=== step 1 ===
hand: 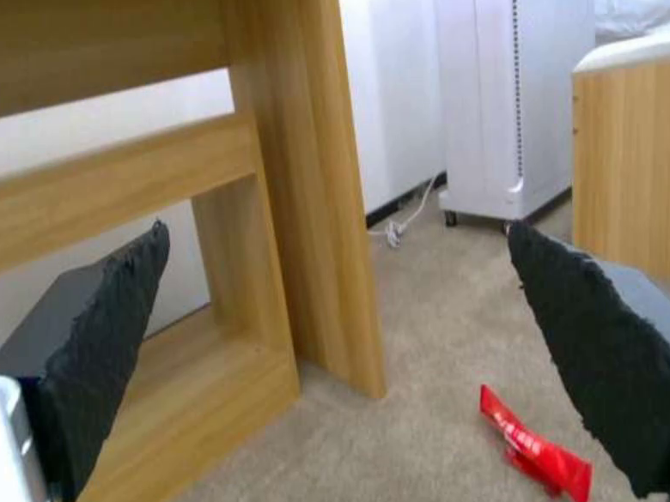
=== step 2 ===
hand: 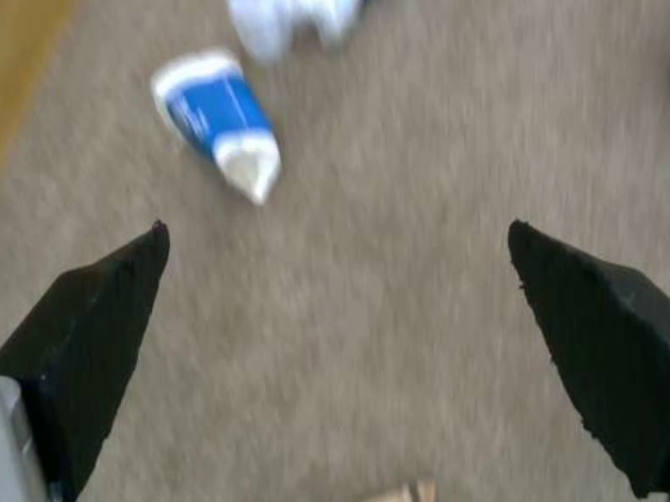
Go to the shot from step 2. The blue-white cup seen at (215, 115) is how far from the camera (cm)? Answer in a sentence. It's roughly 38.0 centimetres from the lens.
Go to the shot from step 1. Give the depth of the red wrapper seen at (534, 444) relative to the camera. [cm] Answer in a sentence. The depth is 64.5 centimetres.
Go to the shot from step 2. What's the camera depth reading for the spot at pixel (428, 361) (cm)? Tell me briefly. 34.4 centimetres or so.
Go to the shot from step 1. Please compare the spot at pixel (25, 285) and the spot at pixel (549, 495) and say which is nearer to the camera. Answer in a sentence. The spot at pixel (549, 495) is closer.
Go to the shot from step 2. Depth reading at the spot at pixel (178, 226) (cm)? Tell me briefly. Approximately 45.1 centimetres.
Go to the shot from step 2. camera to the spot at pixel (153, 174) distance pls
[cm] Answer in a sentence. It's about 47.8 centimetres away.
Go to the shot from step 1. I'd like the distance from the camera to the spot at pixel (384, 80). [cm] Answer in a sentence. Its depth is about 173.5 centimetres.
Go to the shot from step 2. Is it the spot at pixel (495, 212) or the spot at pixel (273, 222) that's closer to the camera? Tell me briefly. The spot at pixel (495, 212), I think.
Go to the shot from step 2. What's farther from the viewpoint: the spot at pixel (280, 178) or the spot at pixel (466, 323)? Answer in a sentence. I'd go with the spot at pixel (280, 178).
